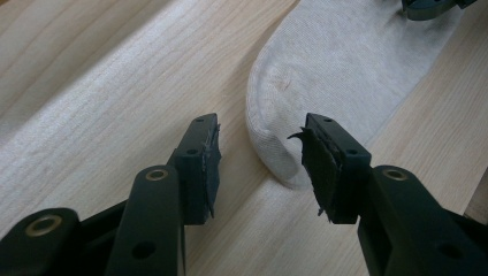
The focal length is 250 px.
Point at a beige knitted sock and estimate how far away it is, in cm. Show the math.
Position in the image: (338, 63)
Endpoints: (282, 23), (392, 113)
Size in the image = √((392 - 282)² + (113 - 23)²) = 142 px
Physical size ≈ 8.4 cm
Depth = focal length · physical size / size in the image = 250 · 8.4 / 142 = 14.8 cm
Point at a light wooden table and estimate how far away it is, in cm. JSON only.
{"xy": [91, 86], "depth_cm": 10.8}
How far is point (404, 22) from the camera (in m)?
0.160
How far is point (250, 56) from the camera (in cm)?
12.9
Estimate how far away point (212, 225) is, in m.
0.113
